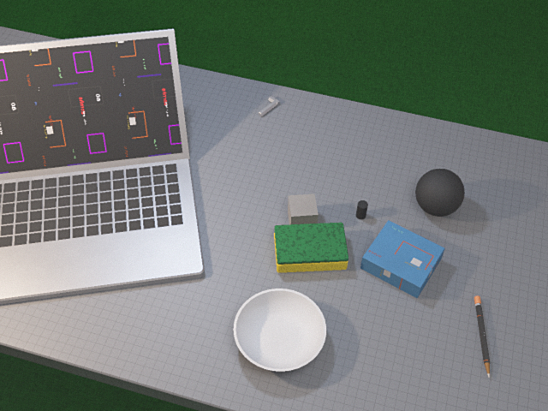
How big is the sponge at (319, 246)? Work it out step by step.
True size ≈ 9.4 cm
Edge pixels: (275, 249), (346, 245)
Size in pixels = √((346 − 275)² + (249 − 245)²) = 71 px
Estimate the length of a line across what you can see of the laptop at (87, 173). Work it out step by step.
True size ≈ 34.4 cm
Edge pixels: (70, 39), (102, 289)
Size in pixels = √((102 − 70)² + (289 − 39)²) = 252 px
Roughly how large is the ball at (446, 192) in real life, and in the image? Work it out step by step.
True size ≈ 6.5 cm
Edge pixels: (415, 192), (464, 192)
Size in pixels = 464 − 415 = 49 px
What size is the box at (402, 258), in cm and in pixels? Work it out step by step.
True size ≈ 8.6 cm
Edge pixels: (373, 242), (432, 274)
Size in pixels = √((432 − 373)² + (274 − 242)²) = 67 px
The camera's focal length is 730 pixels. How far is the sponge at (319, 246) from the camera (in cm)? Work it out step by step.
Distance = focal length × true size ÷ size in pixels = 730 × 9.4 ÷ 71 = 96.6 cm
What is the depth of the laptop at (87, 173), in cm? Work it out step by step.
Distance = focal length × true size ÷ size in pixels = 730 × 34.4 ÷ 252 = 99.7 cm
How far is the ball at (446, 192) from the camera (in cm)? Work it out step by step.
Distance = focal length × true size ÷ size in pixels = 730 × 6.5 ÷ 49 = 96.8 cm
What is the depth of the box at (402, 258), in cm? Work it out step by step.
Distance = focal length × true size ÷ size in pixels = 730 × 8.6 ÷ 67 = 93.7 cm
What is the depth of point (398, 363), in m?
0.893
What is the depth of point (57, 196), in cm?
103.0
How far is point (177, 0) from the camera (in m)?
2.421
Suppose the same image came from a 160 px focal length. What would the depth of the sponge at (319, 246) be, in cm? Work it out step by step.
Distance = focal length × true size ÷ size in pixels = 160 × 9.4 ÷ 71 = 21.2 cm
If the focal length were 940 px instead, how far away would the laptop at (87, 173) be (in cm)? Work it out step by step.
Distance = focal length × true size ÷ size in pixels = 940 × 34.4 ÷ 252 = 128.3 cm
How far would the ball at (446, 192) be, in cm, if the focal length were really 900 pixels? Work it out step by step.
Distance = focal length × true size ÷ size in pixels = 900 × 6.5 ÷ 49 = 119.4 cm
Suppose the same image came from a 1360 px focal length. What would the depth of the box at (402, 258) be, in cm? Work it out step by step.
Distance = focal length × true size ÷ size in pixels = 1360 × 8.6 ÷ 67 = 174.6 cm
